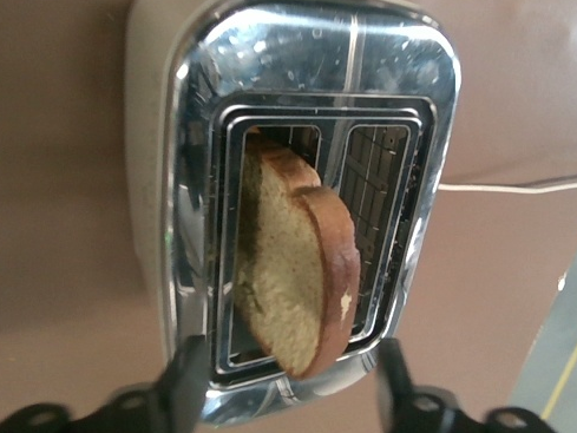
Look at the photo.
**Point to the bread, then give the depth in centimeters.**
x=295, y=263, 20.9 cm

